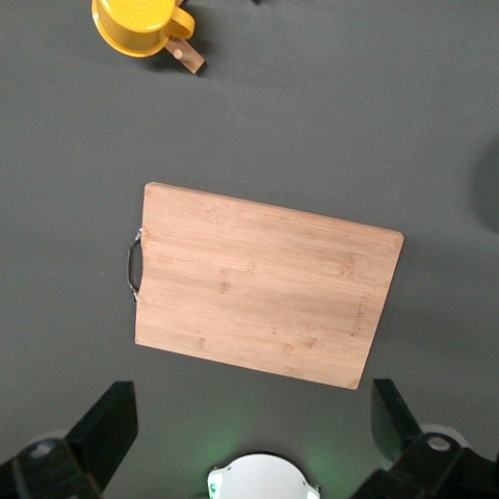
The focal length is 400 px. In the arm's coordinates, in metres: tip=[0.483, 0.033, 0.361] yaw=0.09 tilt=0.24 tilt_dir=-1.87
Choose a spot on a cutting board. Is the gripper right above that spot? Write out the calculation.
Cutting board: pixel (258, 286)
Where the gripper would land: (298, 216)
Error right in the image ≈ -0.054 m
Error up in the image ≈ -0.095 m
Image right, in the arm's axes = (cos(yaw), sin(yaw)) = (cos(0.09), sin(0.09)) = (0.996, 0.090)
Image up, in the arm's axes = (-sin(yaw), cos(yaw)) = (-0.090, 0.996)
Move = error right * image right + error up * image up = -0.054 * (0.996, 0.090) + (-0.095) * (-0.090, 0.996) = (-0.045, -0.099) m
Goal = tip + move = (0.483, 0.033) + (-0.045, -0.099) = (0.438, -0.066) m
Length of the move = sqrt((-0.045)^2 + (-0.099)^2) = 0.109 m
Lined up (within 0.02 m)? 0.109 >= 0.02, so no
